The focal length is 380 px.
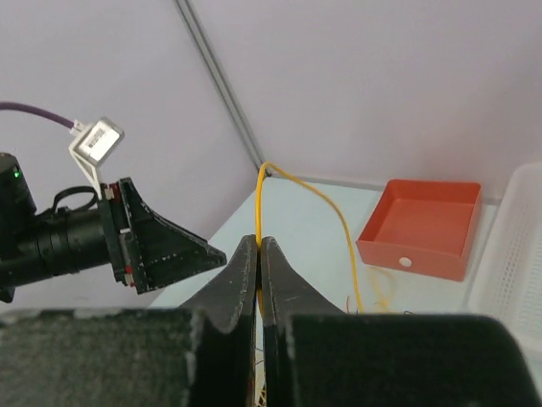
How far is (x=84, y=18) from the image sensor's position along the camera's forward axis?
28.92 inches

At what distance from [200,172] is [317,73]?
1.320 feet

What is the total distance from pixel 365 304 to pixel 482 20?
0.494 metres

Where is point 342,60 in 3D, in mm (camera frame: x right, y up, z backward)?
(144, 285, -749)

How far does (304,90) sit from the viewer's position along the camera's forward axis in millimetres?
859

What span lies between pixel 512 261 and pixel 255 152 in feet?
2.372

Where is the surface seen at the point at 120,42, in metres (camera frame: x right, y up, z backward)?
(-0.325, 0.347, -0.794)

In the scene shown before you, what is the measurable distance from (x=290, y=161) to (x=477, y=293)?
2.126ft

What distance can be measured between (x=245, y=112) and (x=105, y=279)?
55.9 cm

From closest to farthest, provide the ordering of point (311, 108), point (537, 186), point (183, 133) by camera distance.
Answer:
1. point (537, 186)
2. point (311, 108)
3. point (183, 133)

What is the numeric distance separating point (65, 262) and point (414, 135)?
679 millimetres

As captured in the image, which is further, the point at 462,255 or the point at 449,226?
the point at 449,226

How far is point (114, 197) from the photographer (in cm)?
30.6

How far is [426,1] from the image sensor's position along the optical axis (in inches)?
23.27

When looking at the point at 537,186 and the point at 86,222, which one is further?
the point at 537,186

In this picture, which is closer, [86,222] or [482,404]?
[482,404]

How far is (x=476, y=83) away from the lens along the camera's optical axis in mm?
630

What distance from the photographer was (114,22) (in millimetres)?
779

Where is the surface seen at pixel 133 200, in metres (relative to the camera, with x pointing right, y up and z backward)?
(-0.115, 0.003, -0.310)

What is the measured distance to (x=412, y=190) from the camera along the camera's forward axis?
2.640 ft

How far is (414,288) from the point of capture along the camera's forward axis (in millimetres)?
665

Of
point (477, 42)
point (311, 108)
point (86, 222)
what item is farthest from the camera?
point (311, 108)

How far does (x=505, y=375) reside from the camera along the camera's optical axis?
0.100ft
